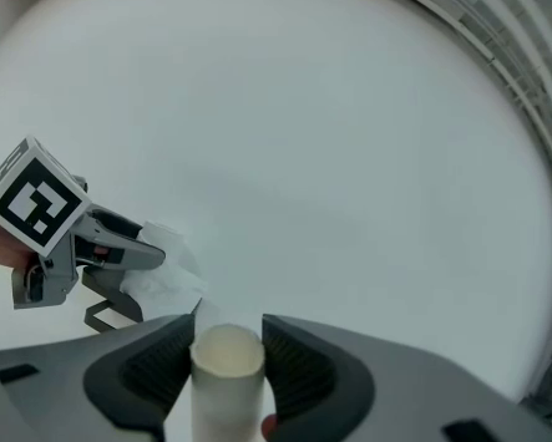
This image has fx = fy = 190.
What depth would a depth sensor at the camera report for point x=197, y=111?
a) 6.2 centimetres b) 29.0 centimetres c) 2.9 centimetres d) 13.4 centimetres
b
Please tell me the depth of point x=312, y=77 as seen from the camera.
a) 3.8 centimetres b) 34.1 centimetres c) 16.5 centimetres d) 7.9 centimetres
b
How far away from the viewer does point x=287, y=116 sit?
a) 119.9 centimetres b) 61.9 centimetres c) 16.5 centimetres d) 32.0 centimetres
d
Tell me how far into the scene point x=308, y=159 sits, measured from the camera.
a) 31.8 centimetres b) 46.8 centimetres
a
